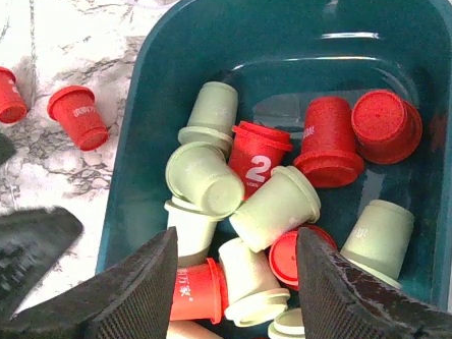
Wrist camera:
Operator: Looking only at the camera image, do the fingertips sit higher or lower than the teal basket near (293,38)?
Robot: lower
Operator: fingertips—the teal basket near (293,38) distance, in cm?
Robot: 14.5 centimeters
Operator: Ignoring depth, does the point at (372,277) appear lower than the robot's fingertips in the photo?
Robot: yes
